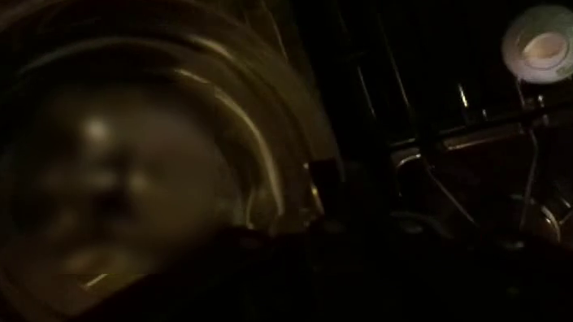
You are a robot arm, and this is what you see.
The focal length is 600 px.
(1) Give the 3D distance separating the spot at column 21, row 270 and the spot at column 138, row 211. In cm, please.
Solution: Close to 4.6 cm.
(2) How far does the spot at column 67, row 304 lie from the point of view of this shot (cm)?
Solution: Looks like 20.8 cm.
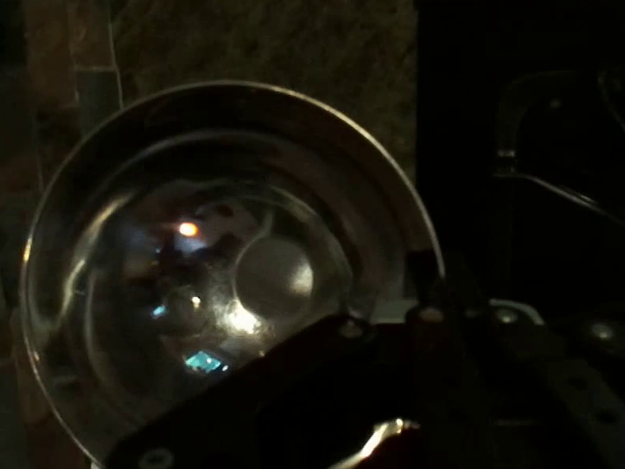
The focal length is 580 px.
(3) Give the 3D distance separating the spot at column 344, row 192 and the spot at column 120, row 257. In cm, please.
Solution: Close to 8.5 cm.
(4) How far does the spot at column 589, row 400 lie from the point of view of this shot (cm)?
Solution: Looks like 9.1 cm.
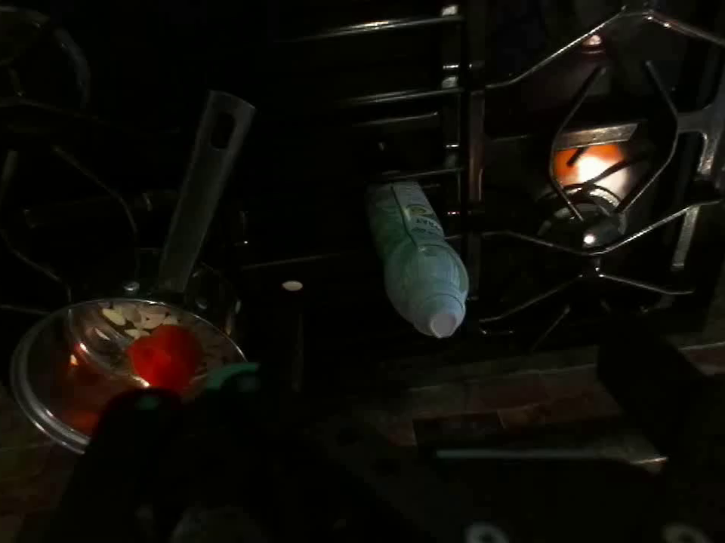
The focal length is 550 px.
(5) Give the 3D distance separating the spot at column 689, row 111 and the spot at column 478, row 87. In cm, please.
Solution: Close to 17.8 cm.
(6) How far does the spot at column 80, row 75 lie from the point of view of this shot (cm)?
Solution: Looks like 39.4 cm.
